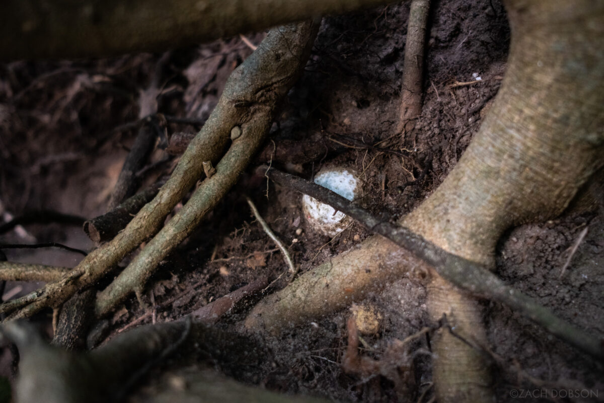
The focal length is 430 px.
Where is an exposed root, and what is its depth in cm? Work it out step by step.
Pixel: (274, 238)
Opposite edges: (246, 197), (296, 272)
Size in the image = √((296 − 246)² + (272 − 197)²) = 90 px
Real size ≈ 5.6 cm
Depth = focal length × real size / size in the image = 430 × 5.6 / 90 = 26.8 cm
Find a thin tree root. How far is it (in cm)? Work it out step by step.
Pixel: (243, 147)
Opposite edges: (105, 314), (316, 21)
Size in the image = √((316 − 105)² + (314 − 21)²) = 361 px
Real size ≈ 22.3 cm
Depth = focal length × real size / size in the image = 430 × 22.3 / 361 = 26.6 cm
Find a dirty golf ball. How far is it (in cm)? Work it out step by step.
Pixel: (326, 211)
Opposite edges: (319, 230), (345, 168)
Size in the image = √((345 − 319)² + (230 − 168)²) = 67 px
Real size ≈ 4.2 cm
Depth = focal length × real size / size in the image = 430 × 4.2 / 67 = 27.0 cm
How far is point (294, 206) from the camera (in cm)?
29.3
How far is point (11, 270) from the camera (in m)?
0.298
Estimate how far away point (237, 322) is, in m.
0.245
